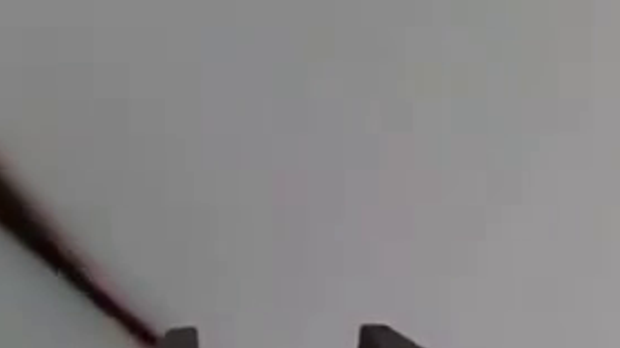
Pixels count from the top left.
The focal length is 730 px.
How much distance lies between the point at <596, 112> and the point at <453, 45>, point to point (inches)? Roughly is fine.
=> 2in
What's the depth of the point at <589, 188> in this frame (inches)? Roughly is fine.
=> 8in
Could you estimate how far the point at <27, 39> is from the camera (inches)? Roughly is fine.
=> 5in
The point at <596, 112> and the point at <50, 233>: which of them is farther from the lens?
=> The point at <596, 112>
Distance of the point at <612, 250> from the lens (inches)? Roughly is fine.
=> 8in
